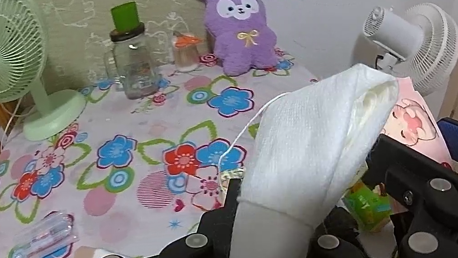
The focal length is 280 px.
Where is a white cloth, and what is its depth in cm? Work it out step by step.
Position in the image: (317, 135)
Endpoints: (248, 163), (333, 207)
Apparent size = √((333 − 248)² + (207 − 163)²) = 96 px
True size ≈ 2.6 cm
Depth = focal length × true size ÷ apparent size = 280 × 2.6 ÷ 96 = 7.6 cm
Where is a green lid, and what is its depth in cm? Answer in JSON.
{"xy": [125, 16], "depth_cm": 44.9}
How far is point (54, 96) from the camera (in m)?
0.531
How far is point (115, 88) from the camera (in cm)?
57.9
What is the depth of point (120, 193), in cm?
33.6
